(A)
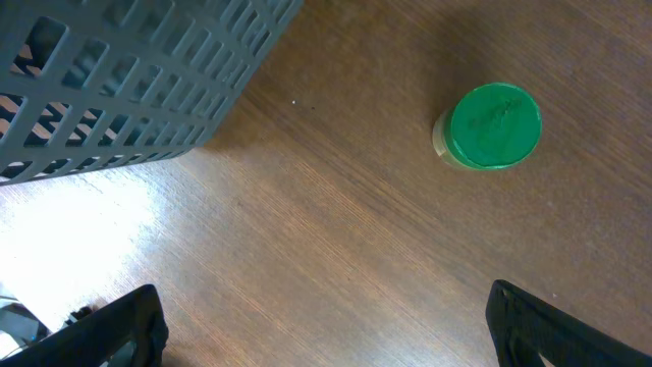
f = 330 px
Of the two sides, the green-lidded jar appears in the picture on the right.
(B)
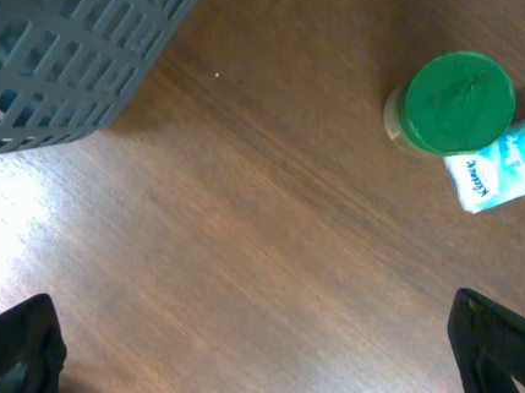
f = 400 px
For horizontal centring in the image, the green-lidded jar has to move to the left.
